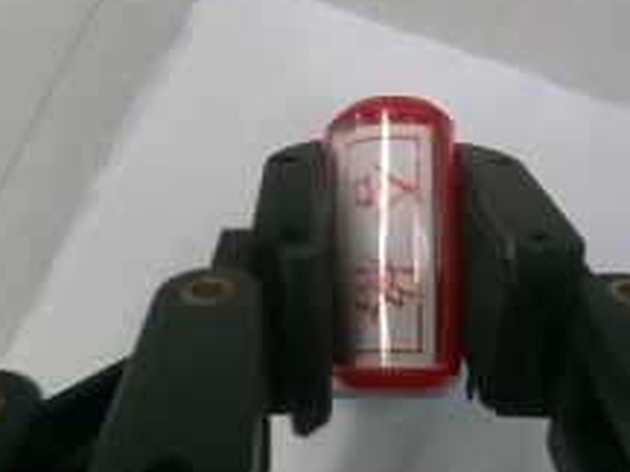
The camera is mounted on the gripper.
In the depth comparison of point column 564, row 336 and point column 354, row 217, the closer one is point column 564, row 336.
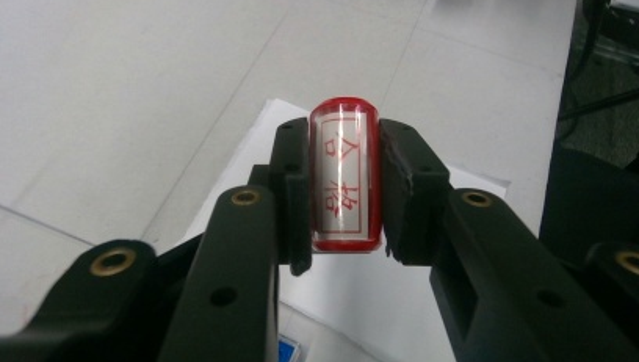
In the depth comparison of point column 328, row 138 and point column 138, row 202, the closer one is point column 328, row 138.
